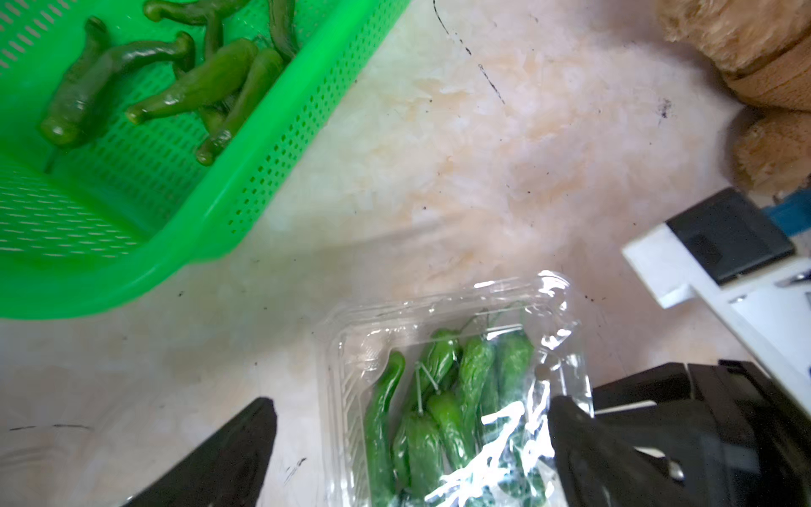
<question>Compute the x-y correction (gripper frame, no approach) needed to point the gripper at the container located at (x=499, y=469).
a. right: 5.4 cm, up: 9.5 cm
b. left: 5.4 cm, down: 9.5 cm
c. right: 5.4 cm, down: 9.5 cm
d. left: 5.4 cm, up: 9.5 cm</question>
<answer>c. right: 5.4 cm, down: 9.5 cm</answer>
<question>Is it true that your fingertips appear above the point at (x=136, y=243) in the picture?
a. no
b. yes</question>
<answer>a. no</answer>
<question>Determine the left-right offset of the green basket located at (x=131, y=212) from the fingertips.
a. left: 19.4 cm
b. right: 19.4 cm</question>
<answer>a. left: 19.4 cm</answer>
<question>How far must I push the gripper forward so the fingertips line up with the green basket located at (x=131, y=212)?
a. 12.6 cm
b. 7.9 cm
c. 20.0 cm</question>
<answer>a. 12.6 cm</answer>
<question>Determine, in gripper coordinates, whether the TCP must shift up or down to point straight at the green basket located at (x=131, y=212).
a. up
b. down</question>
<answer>a. up</answer>
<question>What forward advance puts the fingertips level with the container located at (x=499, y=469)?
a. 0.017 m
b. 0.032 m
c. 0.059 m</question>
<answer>b. 0.032 m</answer>
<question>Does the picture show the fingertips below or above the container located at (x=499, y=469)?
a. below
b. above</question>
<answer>b. above</answer>
